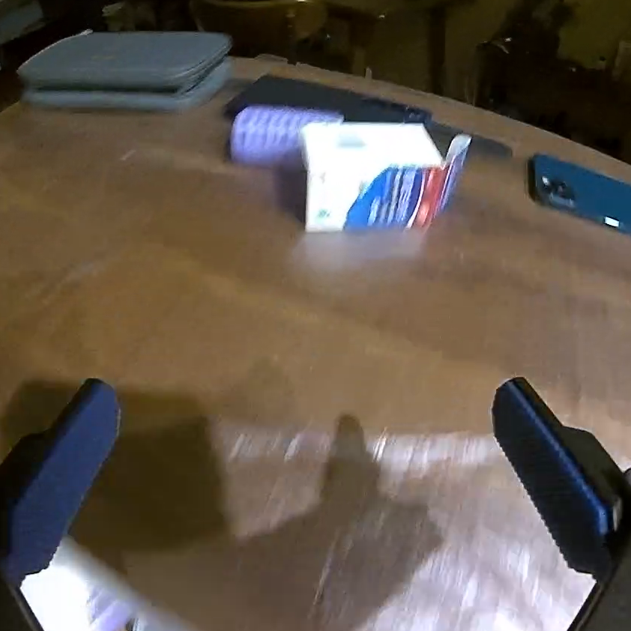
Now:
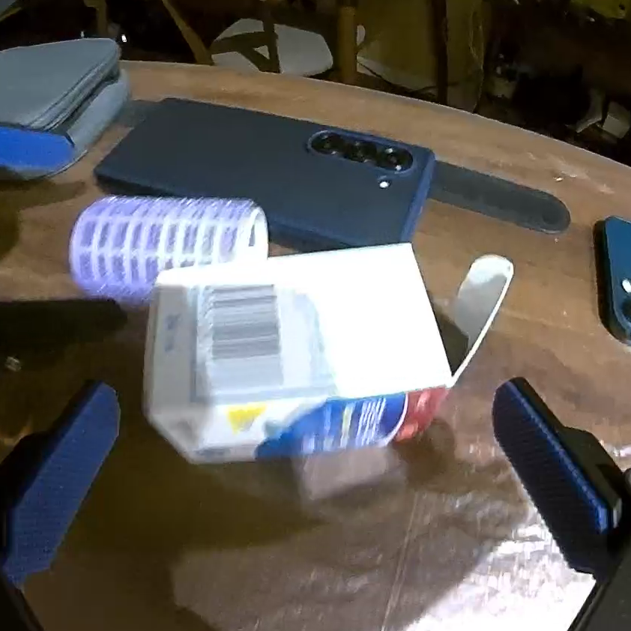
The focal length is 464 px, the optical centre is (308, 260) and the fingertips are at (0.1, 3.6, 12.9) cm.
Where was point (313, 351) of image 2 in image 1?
[381, 149]
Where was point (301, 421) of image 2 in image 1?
[376, 181]
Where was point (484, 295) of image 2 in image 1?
[457, 151]
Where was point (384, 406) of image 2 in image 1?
[413, 179]
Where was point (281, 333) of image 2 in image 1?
[365, 144]
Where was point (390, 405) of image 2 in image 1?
[416, 180]
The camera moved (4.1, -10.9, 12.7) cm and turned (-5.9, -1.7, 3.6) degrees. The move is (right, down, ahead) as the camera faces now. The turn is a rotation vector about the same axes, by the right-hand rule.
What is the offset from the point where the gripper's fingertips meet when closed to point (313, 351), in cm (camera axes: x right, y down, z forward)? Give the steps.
In image 1: (381, 149)
Lens distortion: small
Without the rotation = (381, 149) rotated by (5.9, 1.7, -3.6) degrees = (389, 91)
Disparity in y = 91 − 351 = -260 px
Pixels from centre = 91 − 260 = -169 px
Depth = (focal length × move down − pixels from centre × move ahead) / disparity = (464 × (-10.9) − (-169) × 12.7) / (-260) = (-5057.6 − (-2146.3)) / (-260) = -2911.3 / (-260) = 11.2 cm
Right of the camera = (x − centre x) × depth / focal length = (313 − 308) × 11.2 / 464 = 0.1 cm
Down from the camera = (y − centre y) × depth / focal length = (351 − 260) × 11.2 / 464 = 2.2 cm
From the fingertips = (right, down, depth) − fingertips = (0.1, 2.2, 11.2) − (0.1, 3.6, 12.9) = (0.0, -1.4, -1.7) cm
Between the fingers? no
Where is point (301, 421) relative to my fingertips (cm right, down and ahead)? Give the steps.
In image 1: (376, 181)
Lens distortion: small
Without the rotation = (376, 181) rotated by (5.9, 1.7, -3.6) degrees = (385, 126)
Disparity in y = 126 − 421 = -295 px
Pixels from centre = 126 − 260 = -134 px
Depth = (focal length × move down − pixels from centre × move ahead) / disparity = (464 × (-10.9) − (-134) × 12.7) / (-295) = (-5057.6 − (-1701.8)) / (-295) = -3355.8 / (-295) = 11.4 cm
Right of the camera = (x − centre x) × depth / focal length = (301 − 308) × 11.4 / 464 = -0.2 cm
Down from the camera = (y − centre y) × depth / focal length = (421 − 260) × 11.4 / 464 = 4.0 cm
From the fingertips = (right, down, depth) − fingertips = (-0.2, 4.0, 11.4) − (0.1, 3.6, 12.9) = (-0.3, 0.4, -1.5) cm
Between the fingers? yes
